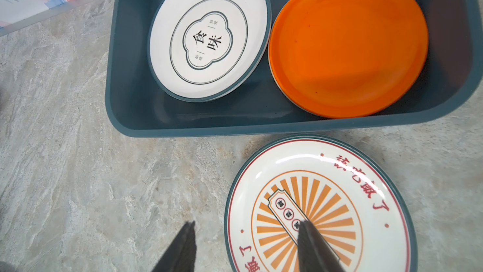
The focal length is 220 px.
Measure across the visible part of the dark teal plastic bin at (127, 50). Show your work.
True size ≈ 35.5 cm
Edge pixels: (111, 27), (481, 20)
Size in the image = √((481 − 111)² + (27 − 20)²) = 370 px
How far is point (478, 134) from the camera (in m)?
0.205
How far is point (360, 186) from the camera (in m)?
0.221
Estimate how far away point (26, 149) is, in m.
0.395
